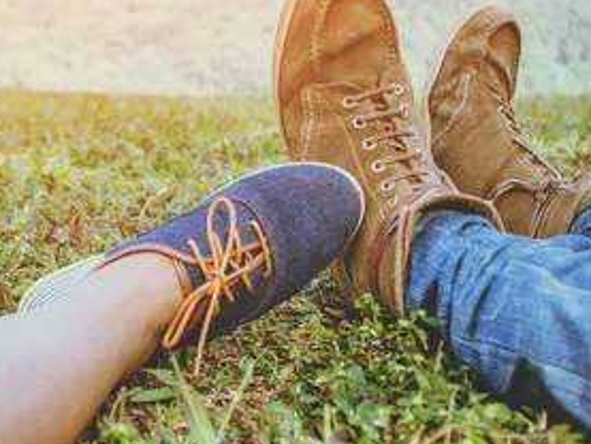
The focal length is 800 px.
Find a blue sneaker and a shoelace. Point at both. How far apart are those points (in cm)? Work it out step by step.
Blue sneaker: at (237, 248), depth ≈ 50.0 cm
Shoelace: at (216, 274), depth ≈ 47.5 cm
Difference in the image plane ≈ 1.8 cm
Depth difference = 50.0 − 47.5 = 2.5 cm
Distance = √(difference in the image plane² + depth difference²) = √(1.8² + 2.5²) = 3.1 cm
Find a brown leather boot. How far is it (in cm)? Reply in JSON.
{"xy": [359, 118], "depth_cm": 63.7}
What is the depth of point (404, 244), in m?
0.49
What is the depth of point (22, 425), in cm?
34.6
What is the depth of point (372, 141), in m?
0.62
